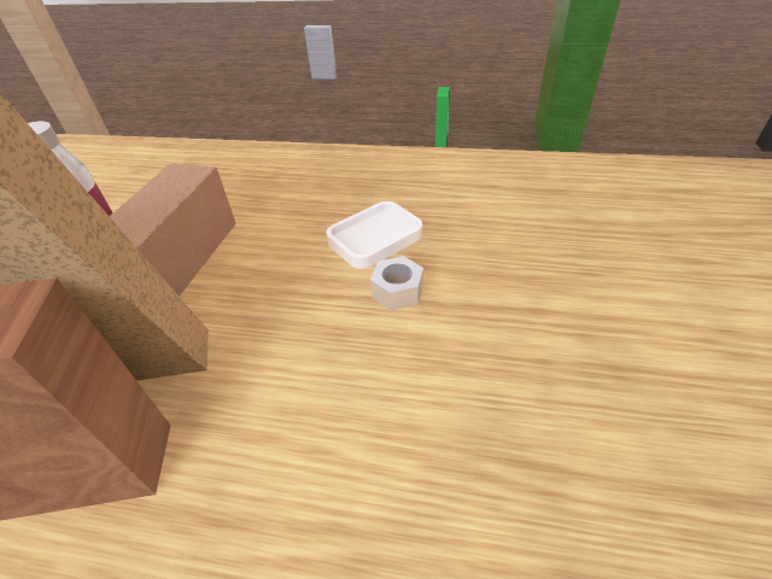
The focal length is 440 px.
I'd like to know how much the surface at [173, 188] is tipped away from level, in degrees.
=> 0
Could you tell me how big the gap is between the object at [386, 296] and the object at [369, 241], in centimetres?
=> 1.9
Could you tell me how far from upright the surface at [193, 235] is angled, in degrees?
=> 0
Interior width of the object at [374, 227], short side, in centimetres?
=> 5.1
